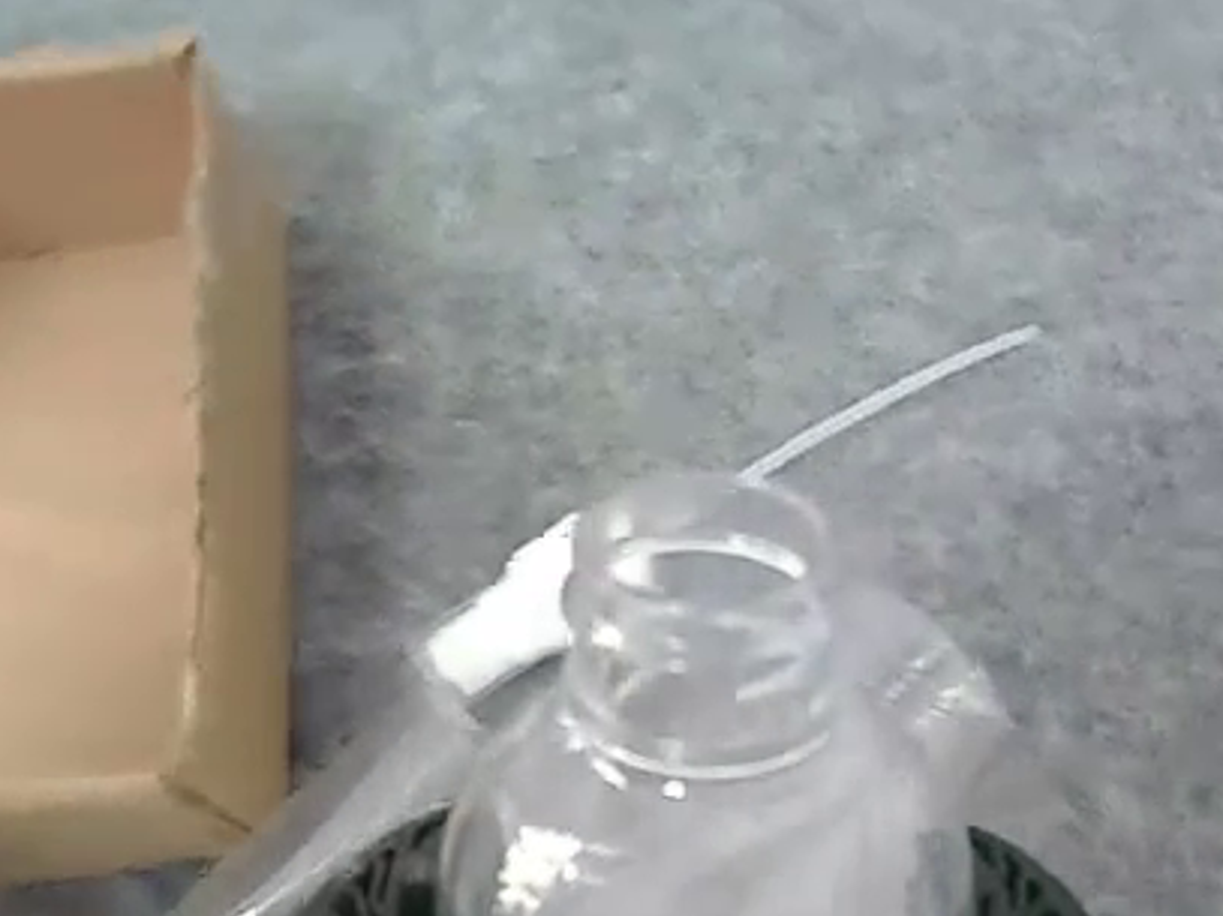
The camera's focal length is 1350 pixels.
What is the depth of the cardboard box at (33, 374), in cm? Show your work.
Real span ≈ 15.9 cm
Opposite edges: (33, 55), (33, 878)
Span in pixels = 878 - 55 = 823 px
Distance from the camera = focal length * real span / span in pixels = 1350 * 15.9 / 823 = 26.1 cm
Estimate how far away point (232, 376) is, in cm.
25.8
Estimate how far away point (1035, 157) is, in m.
0.292
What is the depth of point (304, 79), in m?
0.318
